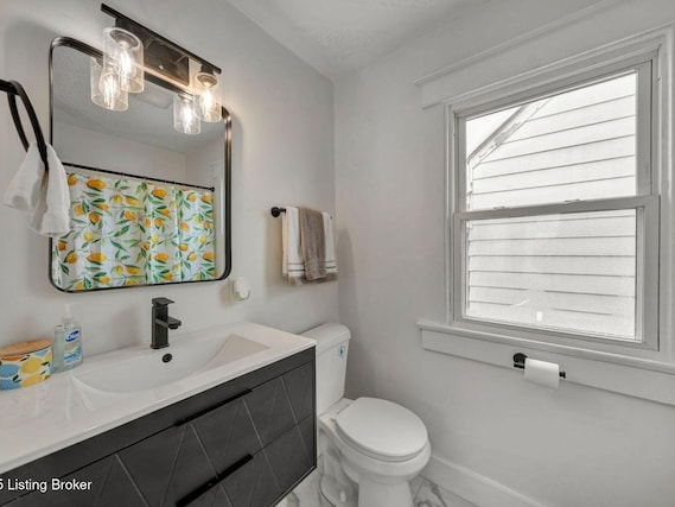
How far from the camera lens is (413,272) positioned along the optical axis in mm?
1506

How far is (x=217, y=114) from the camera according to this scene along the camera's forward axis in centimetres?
117

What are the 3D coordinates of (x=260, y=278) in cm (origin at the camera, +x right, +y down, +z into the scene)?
(-38, 12, 138)

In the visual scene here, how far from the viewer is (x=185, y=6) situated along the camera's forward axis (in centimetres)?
111

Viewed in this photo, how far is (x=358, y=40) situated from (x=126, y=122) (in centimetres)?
120

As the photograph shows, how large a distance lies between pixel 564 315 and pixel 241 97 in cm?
170

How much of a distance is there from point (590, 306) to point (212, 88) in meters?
1.77

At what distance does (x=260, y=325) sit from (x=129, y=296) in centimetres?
49

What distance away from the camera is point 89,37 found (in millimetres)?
894

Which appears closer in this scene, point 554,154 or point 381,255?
point 554,154

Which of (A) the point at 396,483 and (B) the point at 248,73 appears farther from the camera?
(B) the point at 248,73

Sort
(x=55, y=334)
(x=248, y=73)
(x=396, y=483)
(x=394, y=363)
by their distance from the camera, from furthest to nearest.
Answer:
(x=394, y=363), (x=248, y=73), (x=396, y=483), (x=55, y=334)

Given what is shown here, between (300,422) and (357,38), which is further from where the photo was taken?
(357,38)

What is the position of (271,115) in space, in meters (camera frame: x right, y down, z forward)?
(-0.34, -0.70, 1.43)

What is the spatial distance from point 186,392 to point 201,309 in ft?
1.69

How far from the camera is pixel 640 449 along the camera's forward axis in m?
1.00

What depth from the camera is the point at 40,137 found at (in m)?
0.63

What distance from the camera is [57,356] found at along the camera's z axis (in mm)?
777

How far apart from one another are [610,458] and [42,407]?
70.1 inches

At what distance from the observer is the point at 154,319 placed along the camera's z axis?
3.10ft

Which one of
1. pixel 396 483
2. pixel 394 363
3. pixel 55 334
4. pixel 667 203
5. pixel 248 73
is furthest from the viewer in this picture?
pixel 394 363

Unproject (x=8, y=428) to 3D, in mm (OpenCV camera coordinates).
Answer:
(-635, 337, 546)

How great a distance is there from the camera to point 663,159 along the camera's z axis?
0.95 metres
